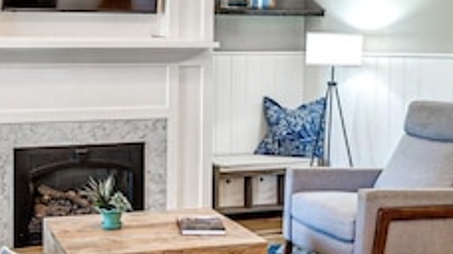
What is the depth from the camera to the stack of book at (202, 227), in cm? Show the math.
Opposite edges: (178, 227), (226, 227)
Physical size across the line of sight: about 22.3 cm
Apparent size = 226 - 178 = 48 px
Focal length: about 810 px
Depth = focal length * physical size / apparent size = 810 * 22.3 / 48 = 376.3 cm
